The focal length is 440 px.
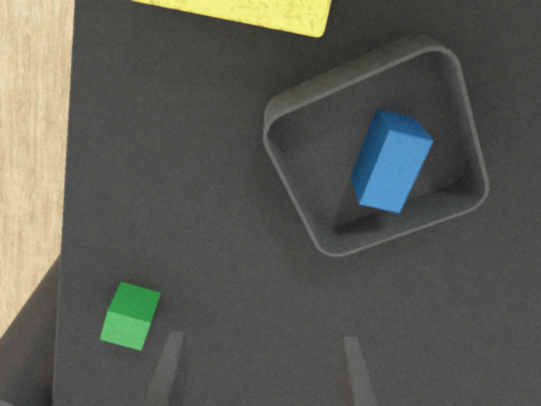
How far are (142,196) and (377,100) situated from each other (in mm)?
189

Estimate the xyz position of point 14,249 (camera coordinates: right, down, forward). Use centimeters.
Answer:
(-79.4, 14.3, 135.3)

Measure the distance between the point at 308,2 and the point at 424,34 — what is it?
0.09 metres

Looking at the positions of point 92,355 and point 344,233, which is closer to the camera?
point 344,233

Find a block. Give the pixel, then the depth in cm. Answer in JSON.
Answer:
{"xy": [390, 161], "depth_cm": 27.0}

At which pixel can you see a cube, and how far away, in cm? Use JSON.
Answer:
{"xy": [129, 315], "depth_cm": 35.6}

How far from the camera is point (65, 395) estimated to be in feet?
1.52

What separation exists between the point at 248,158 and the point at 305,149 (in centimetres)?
4.2

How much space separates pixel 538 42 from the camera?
0.909 feet

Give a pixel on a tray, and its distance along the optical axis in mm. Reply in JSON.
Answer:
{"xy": [340, 131], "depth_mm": 306}

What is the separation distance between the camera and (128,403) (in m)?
0.47

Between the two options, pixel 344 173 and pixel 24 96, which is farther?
pixel 24 96

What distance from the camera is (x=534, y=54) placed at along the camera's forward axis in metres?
0.28

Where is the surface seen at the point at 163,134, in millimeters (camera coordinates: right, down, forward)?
(-77, -49, 312)

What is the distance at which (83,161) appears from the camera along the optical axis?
32.4cm

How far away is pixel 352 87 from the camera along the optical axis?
0.29 metres

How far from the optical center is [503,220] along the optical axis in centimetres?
34.5

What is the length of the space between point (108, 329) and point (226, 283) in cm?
10.4

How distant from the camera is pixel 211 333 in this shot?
41.4cm
